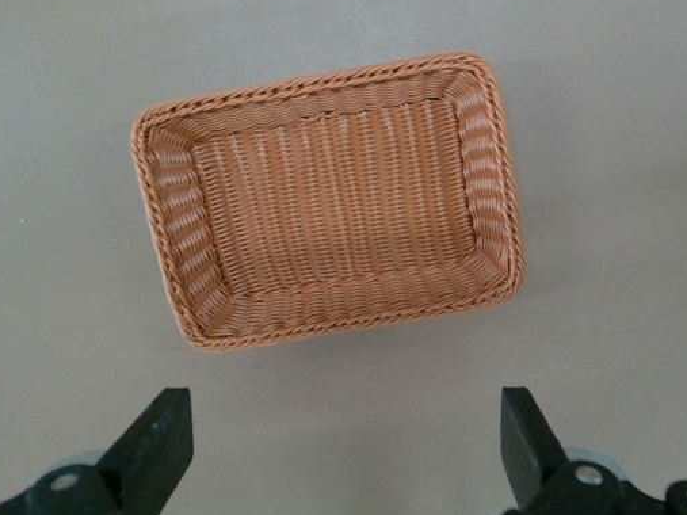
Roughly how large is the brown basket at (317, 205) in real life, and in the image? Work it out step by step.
Physical size ~ 33.8 cm
Edges: (151, 232), (511, 173)
Size in the image = sqrt((511 - 151)**2 + (232 - 173)**2) = 365 px
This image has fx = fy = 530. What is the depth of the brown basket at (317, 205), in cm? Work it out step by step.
Depth = focal length * physical size / size in the image = 530 * 33.8 / 365 = 49.1 cm
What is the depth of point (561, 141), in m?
0.55
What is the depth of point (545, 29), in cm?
52.8
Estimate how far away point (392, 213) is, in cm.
54.6
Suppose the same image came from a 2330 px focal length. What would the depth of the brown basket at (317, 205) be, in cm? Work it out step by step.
Depth = focal length * physical size / size in the image = 2330 * 33.8 / 365 = 215.8 cm
